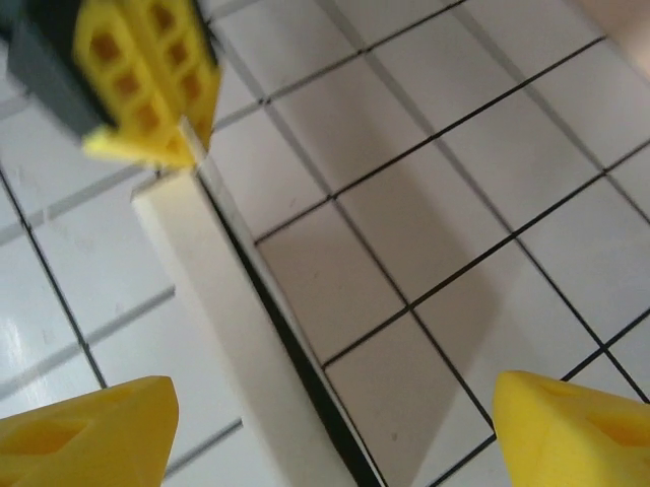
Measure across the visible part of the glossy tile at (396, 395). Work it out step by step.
Physical size ≈ 9.4 cm
Edge pixels: (362, 346), (447, 468)
Size in the image = √((447 − 362)² + (468 − 346)²) = 149 px
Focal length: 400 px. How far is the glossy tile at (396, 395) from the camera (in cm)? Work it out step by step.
Depth = focal length × physical size ÷ size in the image = 400 × 9.4 ÷ 149 = 25.2 cm
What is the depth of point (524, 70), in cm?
34.8
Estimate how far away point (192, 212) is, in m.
0.157
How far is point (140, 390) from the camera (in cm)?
8.1
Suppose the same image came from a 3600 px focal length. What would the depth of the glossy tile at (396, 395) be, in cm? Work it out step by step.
Depth = focal length × physical size ÷ size in the image = 3600 × 9.4 ÷ 149 = 227.1 cm
